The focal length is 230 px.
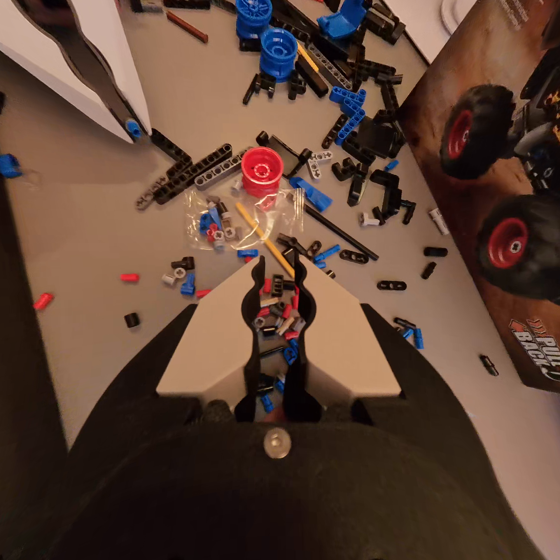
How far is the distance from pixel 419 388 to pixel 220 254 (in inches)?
5.75

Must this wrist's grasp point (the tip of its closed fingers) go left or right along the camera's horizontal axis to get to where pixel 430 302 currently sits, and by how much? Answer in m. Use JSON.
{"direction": "right", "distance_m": 0.123}

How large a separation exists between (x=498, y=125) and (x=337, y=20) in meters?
0.179

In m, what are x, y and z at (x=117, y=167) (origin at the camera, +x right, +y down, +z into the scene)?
(-0.120, -0.084, 0.175)

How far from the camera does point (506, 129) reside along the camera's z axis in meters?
0.149

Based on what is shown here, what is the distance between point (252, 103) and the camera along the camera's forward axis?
0.202 meters

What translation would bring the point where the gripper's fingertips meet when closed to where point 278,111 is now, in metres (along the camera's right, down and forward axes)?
(-0.002, -0.132, 0.052)

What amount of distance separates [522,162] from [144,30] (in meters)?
0.304

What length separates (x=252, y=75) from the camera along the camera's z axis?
0.679ft

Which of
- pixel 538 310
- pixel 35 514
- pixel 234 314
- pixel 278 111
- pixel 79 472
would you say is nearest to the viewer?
pixel 79 472

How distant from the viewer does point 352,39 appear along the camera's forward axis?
223mm

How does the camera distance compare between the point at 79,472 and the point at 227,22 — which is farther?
the point at 227,22

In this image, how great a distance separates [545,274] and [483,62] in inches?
5.58

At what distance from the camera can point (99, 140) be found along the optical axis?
6.94 inches

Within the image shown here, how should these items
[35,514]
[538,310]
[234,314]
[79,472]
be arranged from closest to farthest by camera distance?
[79,472] < [234,314] < [35,514] < [538,310]

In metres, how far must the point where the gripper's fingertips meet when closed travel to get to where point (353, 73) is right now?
0.199

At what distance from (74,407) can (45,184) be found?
152 millimetres

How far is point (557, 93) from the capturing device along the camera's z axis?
0.125 m

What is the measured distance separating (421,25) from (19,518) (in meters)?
0.488

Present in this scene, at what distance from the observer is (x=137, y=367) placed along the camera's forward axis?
69 mm

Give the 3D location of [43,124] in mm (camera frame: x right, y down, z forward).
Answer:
(-173, -114, 172)

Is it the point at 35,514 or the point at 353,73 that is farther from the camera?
the point at 353,73

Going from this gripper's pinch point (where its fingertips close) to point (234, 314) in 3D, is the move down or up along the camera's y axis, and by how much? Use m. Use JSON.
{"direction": "down", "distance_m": 0.028}

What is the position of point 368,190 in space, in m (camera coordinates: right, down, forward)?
(0.077, -0.078, 0.204)

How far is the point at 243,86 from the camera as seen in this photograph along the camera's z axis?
0.204 meters

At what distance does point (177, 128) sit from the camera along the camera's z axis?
0.615 feet

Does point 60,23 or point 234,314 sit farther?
point 60,23
